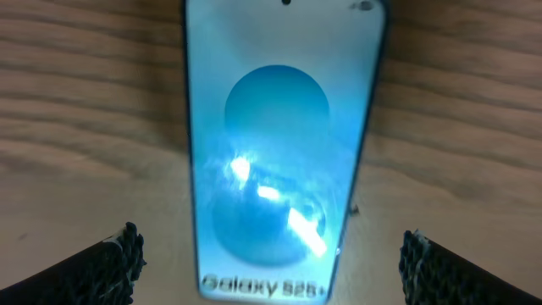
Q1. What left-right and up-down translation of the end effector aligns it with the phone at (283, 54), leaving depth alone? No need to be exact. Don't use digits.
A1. Zero centimetres to the right; six centimetres up

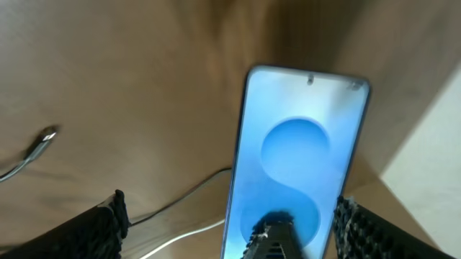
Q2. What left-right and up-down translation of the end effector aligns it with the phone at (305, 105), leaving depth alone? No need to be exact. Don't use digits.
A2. Four centimetres to the right; three centimetres up

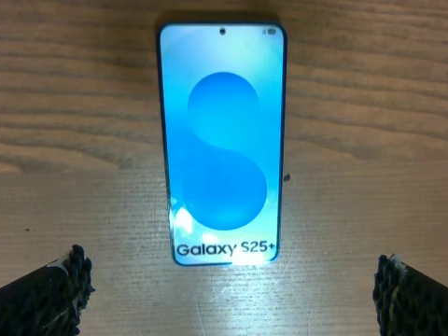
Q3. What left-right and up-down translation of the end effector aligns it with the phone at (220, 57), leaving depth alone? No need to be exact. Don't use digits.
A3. One centimetre to the left; five centimetres up

